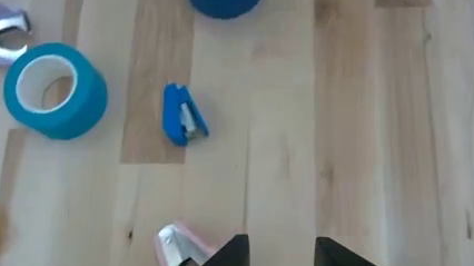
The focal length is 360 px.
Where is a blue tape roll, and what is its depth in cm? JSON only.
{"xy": [51, 60], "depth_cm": 24.7}
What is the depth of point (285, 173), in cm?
23.9
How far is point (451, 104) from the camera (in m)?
0.238
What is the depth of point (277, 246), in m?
0.230
